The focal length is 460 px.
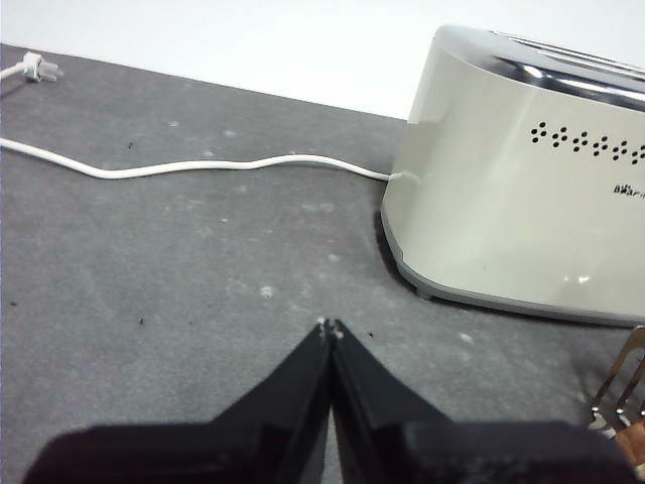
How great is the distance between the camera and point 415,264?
350mm

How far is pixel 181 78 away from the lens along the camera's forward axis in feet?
2.350

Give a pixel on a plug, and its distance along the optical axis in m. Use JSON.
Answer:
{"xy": [35, 68], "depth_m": 0.557}

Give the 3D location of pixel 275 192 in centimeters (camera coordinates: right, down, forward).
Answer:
(-5.6, -5.2, 46.7)

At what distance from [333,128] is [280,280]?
0.372 metres

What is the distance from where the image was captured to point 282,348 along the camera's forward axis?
294 mm

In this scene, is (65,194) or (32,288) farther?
(65,194)

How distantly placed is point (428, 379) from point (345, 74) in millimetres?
569

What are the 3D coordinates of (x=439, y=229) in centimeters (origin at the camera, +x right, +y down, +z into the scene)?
(7.8, -0.9, 32.7)

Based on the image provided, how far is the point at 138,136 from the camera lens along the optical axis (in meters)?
0.509

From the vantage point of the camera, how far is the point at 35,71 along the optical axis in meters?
0.558

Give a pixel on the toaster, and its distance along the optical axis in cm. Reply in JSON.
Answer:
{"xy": [504, 193], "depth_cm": 29.8}

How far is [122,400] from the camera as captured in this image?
242 mm

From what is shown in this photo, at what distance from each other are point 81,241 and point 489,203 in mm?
293

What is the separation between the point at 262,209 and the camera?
1.419 ft

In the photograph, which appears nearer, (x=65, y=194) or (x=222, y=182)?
(x=65, y=194)

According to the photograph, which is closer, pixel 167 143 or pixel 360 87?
pixel 167 143

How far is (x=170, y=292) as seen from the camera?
31.6cm

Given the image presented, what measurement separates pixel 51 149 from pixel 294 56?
0.401m

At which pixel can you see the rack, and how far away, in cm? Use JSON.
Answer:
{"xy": [612, 376], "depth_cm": 30.8}
